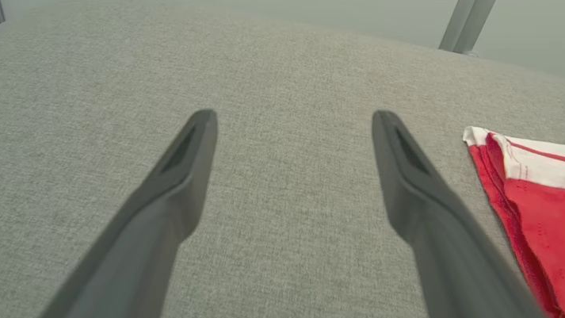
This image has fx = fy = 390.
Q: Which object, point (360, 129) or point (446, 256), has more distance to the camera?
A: Point (360, 129)
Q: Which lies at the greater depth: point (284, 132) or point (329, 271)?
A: Point (284, 132)
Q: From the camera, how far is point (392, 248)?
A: 8.5 inches
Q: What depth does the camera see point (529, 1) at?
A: 25.1 inches
